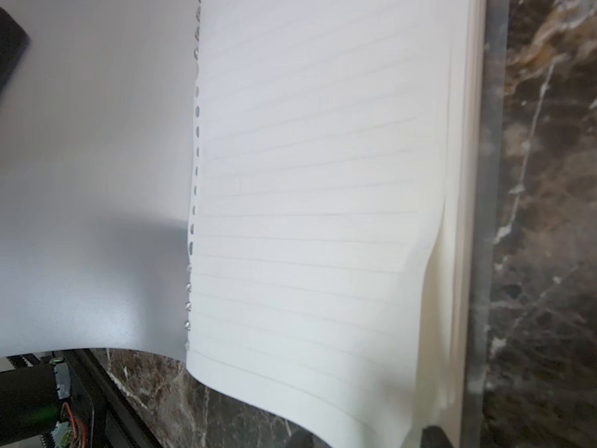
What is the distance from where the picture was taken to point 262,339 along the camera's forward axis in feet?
0.51

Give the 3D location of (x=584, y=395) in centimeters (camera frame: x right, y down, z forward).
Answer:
(6.8, 3.8, 6.7)

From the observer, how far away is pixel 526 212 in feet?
0.27

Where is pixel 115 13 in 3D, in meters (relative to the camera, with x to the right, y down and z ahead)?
(-0.101, -0.112, 0.232)

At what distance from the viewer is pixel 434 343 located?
0.310 ft

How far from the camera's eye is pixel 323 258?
0.13m

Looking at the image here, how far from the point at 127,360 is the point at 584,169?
1.056 feet

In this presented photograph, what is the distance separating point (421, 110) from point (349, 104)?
1.11 inches

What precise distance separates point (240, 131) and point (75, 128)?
11.1 centimetres

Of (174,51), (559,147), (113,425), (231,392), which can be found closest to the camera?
(559,147)

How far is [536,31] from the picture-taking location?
0.08 meters

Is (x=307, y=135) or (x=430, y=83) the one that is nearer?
(x=430, y=83)

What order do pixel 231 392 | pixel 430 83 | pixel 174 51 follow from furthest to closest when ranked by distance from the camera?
pixel 174 51, pixel 231 392, pixel 430 83

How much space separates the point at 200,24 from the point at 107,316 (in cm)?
16.5

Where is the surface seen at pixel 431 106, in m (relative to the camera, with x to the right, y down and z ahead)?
(0.041, -0.034, 0.101)

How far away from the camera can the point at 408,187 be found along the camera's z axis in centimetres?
10.5

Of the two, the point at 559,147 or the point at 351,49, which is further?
the point at 351,49

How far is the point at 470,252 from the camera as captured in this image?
0.09 meters

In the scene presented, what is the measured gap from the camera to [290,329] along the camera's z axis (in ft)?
0.47

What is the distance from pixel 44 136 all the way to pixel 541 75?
24.5cm

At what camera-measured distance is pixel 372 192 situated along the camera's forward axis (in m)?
0.11

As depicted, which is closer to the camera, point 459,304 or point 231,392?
point 459,304

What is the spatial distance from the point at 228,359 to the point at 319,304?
2.96 inches
